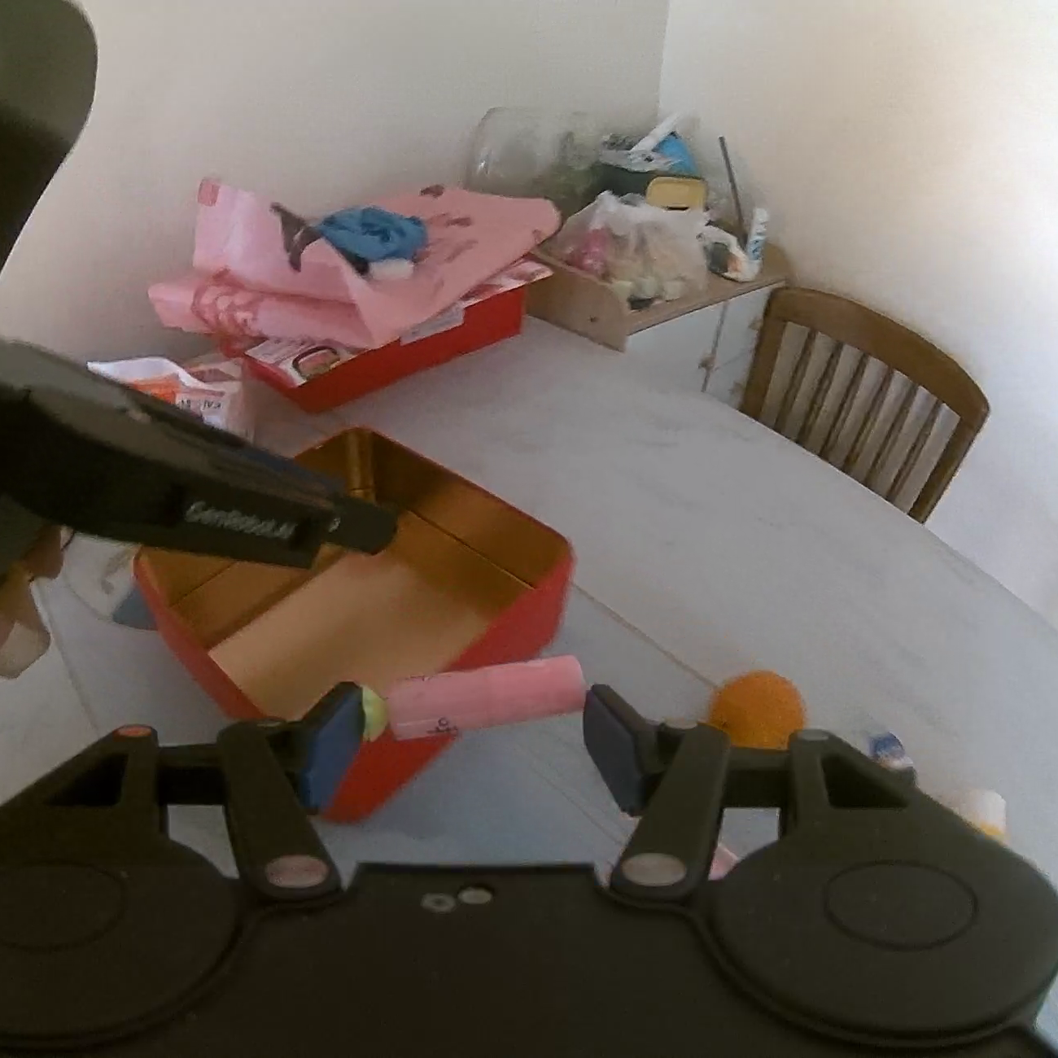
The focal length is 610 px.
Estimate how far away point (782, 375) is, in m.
1.012
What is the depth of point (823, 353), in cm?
93.7
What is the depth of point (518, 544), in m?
0.357
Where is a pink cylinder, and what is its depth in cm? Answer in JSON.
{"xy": [447, 703], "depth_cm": 13.8}
